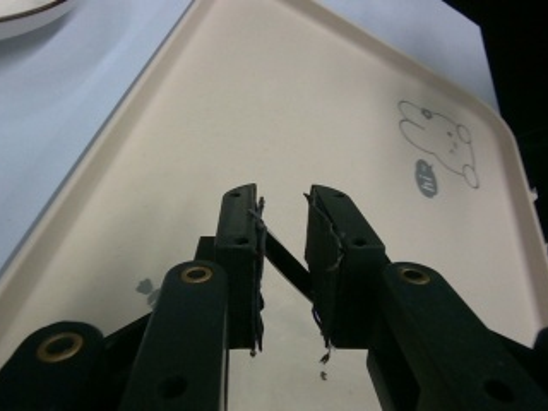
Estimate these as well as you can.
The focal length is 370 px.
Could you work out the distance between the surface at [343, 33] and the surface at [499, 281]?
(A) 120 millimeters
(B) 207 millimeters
(B) 207 millimeters
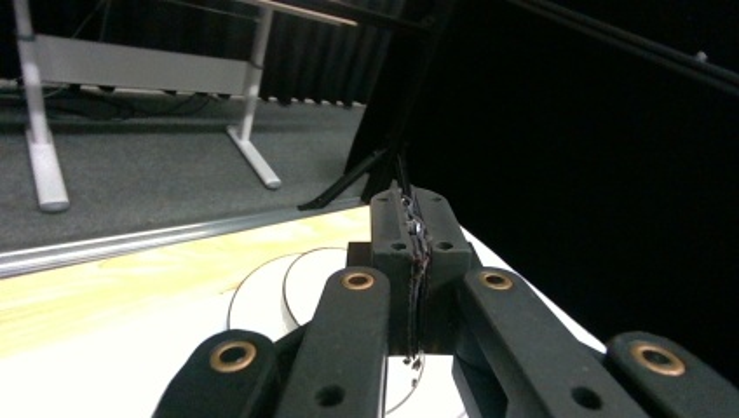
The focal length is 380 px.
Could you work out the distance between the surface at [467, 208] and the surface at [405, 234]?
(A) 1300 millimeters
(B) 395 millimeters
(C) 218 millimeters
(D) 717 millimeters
(A) 1300 millimeters
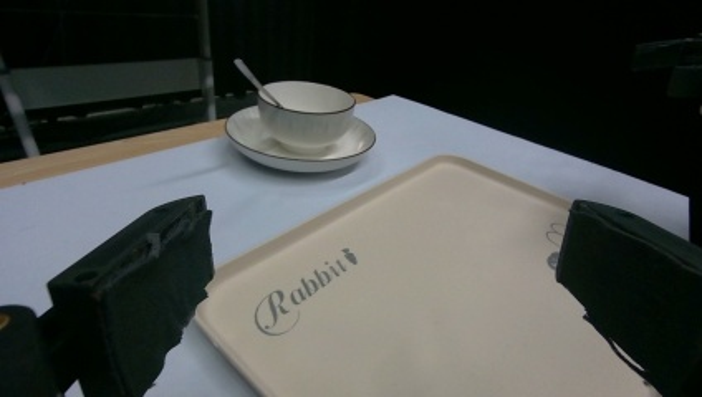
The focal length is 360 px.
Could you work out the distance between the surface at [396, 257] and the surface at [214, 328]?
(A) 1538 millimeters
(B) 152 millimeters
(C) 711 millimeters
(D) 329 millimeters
(B) 152 millimeters
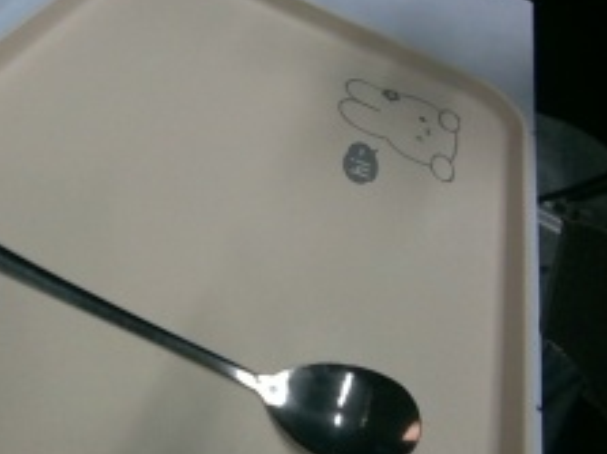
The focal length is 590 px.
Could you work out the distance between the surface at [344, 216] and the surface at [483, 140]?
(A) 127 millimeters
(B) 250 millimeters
(A) 127 millimeters
